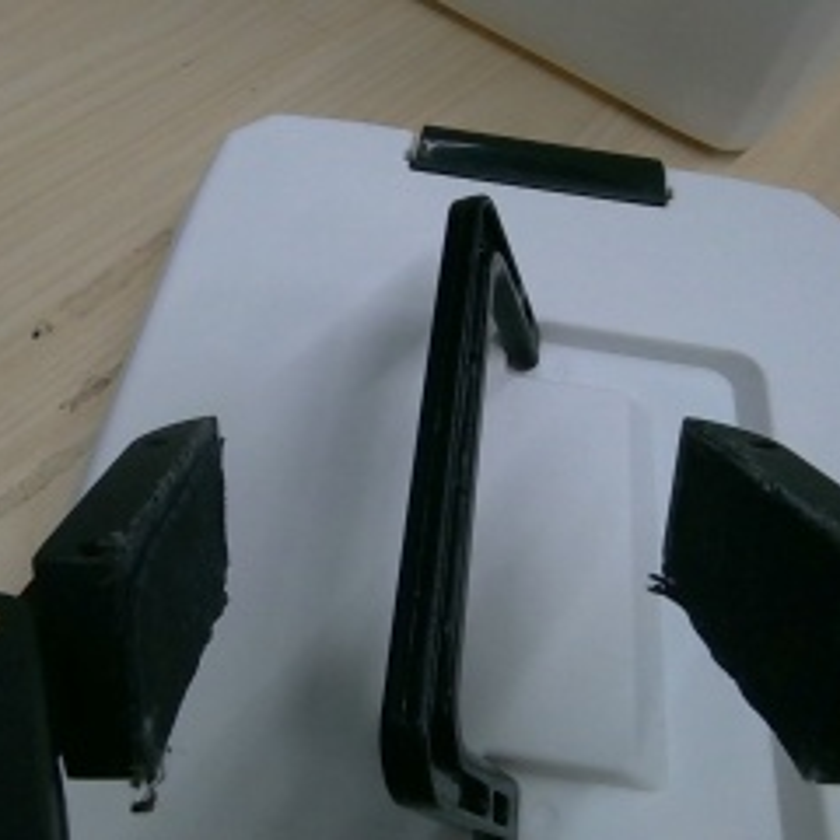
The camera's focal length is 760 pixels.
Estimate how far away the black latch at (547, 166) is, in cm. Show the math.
Physical size ~ 6.8 cm
Endpoints: (415, 147), (668, 185)
Apparent size = sqrt((668 - 415)**2 + (185 - 147)**2) = 256 px
Depth = focal length * physical size / apparent size = 760 * 6.8 / 256 = 20.2 cm
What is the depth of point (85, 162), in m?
0.234
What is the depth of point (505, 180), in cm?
20.2
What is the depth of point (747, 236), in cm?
19.8
